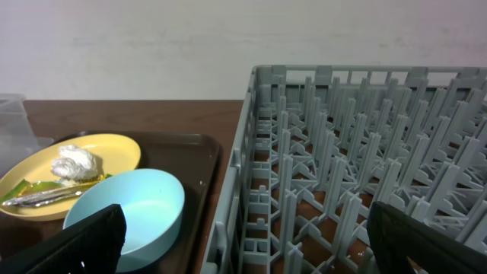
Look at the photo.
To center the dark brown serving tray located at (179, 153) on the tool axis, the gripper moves 0.106 m left and 0.130 m down.
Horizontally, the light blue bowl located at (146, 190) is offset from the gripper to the left.
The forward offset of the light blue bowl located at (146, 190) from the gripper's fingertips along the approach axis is 0.176 m.
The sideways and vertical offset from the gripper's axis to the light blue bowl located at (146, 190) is 0.118 m left and 0.117 m down.
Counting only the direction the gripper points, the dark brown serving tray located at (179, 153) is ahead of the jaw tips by 0.298 m.
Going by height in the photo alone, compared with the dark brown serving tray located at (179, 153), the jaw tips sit lower.
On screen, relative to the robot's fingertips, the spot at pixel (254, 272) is lower.
